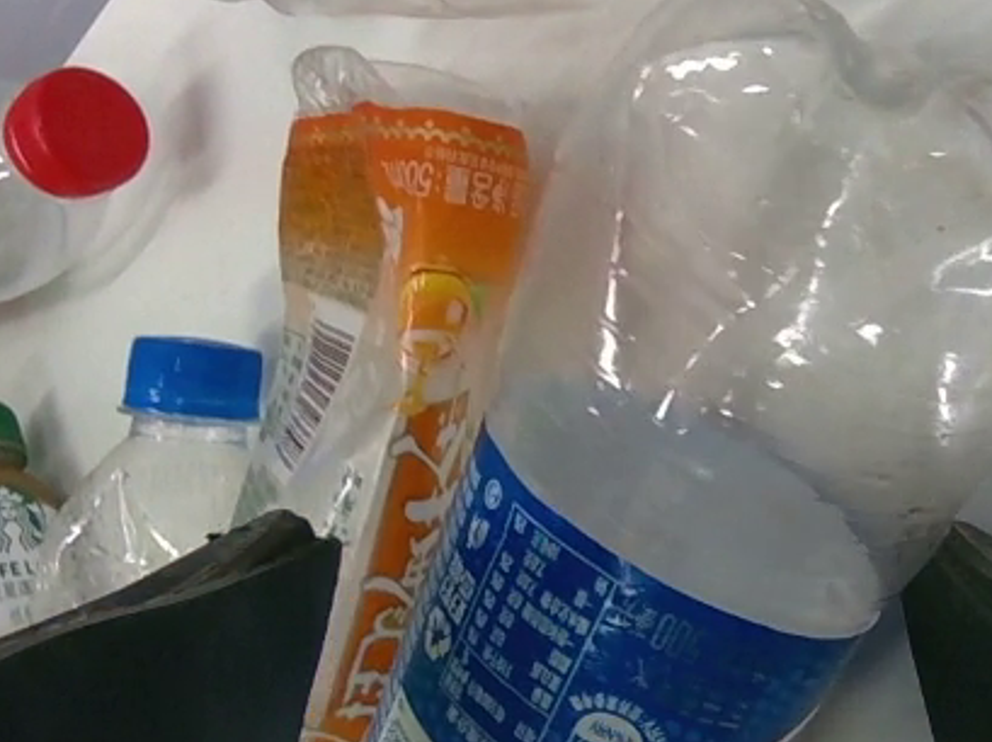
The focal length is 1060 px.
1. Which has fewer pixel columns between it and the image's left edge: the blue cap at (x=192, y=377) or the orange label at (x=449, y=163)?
the blue cap
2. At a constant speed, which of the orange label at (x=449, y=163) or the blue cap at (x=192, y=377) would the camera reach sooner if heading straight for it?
the orange label
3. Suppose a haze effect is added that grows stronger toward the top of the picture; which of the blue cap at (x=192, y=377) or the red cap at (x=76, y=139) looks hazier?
the red cap
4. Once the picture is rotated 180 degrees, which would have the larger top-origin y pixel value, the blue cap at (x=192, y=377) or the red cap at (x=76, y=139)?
the red cap
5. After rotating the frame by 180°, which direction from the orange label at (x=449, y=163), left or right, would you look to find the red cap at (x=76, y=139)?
right
